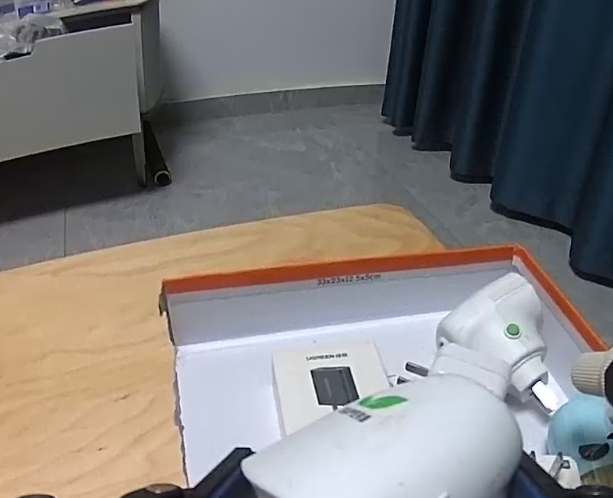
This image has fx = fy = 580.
How far into the scene is point <234, 33>, counting from the camera (m)? A rough figure will do. Just the number.

1.6

What's the distance from my viewpoint to point <313, 225> (m)? A rough figure will do. Just the number.

0.5

Distance of point <539, 222> from the lens (m)? A rough figure will do. Just the number.

1.3

